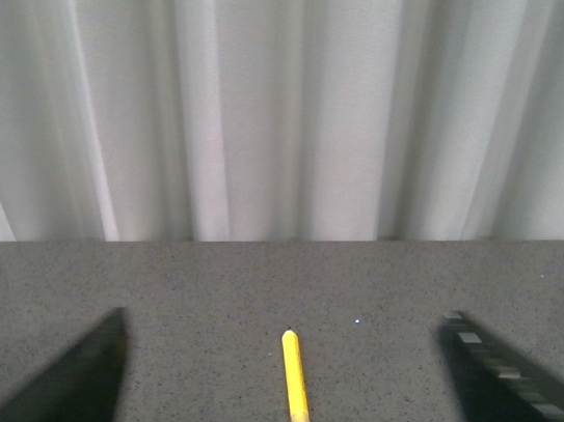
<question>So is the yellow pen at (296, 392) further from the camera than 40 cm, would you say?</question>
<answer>no</answer>
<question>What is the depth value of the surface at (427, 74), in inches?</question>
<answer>19.2 in</answer>
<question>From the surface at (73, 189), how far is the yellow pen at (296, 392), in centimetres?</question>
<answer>49.2 cm</answer>
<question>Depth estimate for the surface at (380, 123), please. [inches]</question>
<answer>19.2 in</answer>
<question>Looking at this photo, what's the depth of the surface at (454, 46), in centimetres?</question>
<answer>46.4 cm</answer>
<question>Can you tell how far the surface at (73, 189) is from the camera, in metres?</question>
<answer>0.503 m</answer>
